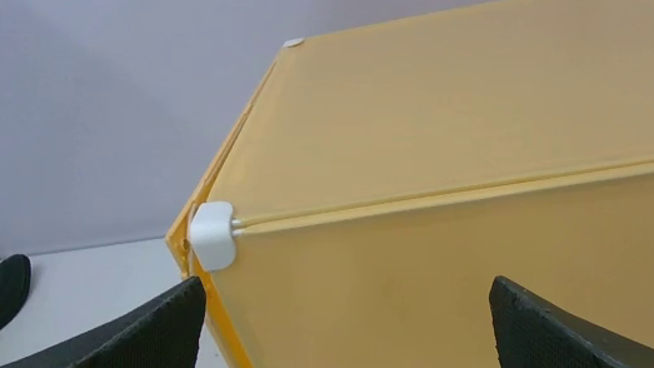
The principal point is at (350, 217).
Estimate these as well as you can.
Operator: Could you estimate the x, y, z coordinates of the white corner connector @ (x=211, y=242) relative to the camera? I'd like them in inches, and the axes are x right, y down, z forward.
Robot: (-2.7, 0.5, 9.6)
